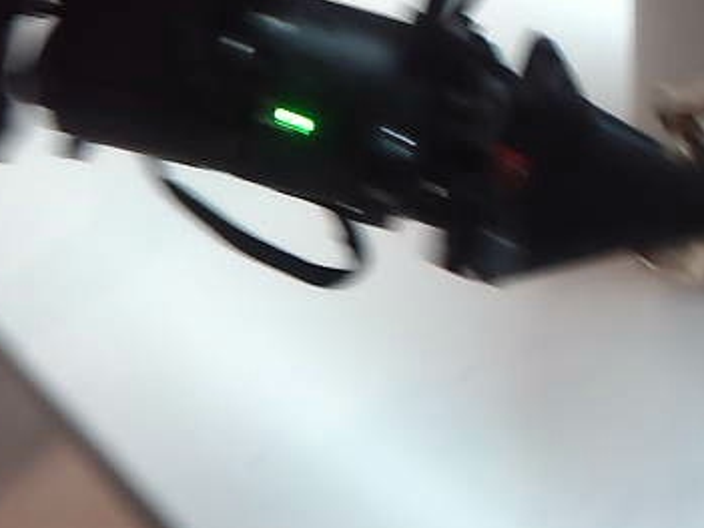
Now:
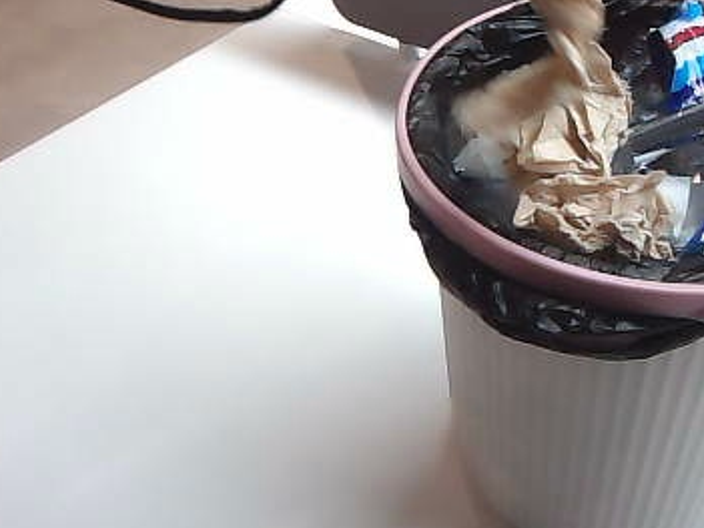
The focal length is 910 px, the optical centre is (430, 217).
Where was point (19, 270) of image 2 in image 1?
hidden
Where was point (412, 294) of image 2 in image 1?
[576, 30]
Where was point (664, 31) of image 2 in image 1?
out of view
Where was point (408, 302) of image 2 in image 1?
[572, 38]
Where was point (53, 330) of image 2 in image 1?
hidden
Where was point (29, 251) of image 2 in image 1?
out of view
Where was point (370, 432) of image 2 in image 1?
hidden
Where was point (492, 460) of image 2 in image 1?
hidden
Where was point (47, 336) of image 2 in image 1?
hidden
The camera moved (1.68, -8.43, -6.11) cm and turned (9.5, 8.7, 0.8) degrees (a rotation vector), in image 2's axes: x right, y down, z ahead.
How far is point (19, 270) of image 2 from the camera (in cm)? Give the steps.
Same point in image 1: hidden, so can't triangulate
Depth ≈ 75.2 cm
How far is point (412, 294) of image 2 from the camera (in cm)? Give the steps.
Same point in image 1: (576, 30)
Lens distortion: small
With the camera's turn undone = (576, 30) rotated by (-9.5, -8.7, -0.8) degrees = (433, 184)
Disparity in y = 184 - 294 = -110 px
Pixels from centre = 184 - 217 = -33 px
Depth = (focal length * move down - pixels from centre * move ahead) / disparity = (910 * (-8.43) - (-33) * (-6.11)) / (-110) = (-7671.3 - 201.63) / (-110) = -7872.93 / (-110) = 71.6 cm
